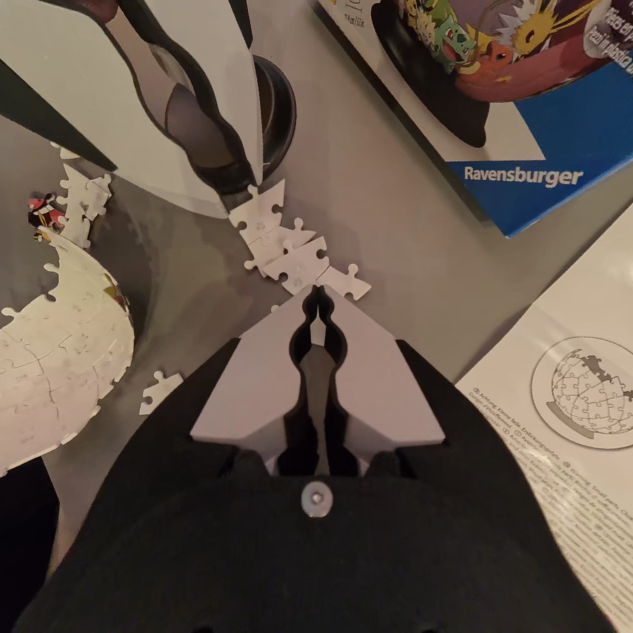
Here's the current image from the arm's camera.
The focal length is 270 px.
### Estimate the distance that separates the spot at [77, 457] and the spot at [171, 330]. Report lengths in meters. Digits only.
0.116

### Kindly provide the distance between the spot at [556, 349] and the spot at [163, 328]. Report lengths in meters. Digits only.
0.225

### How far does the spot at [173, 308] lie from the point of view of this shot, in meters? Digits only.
0.177

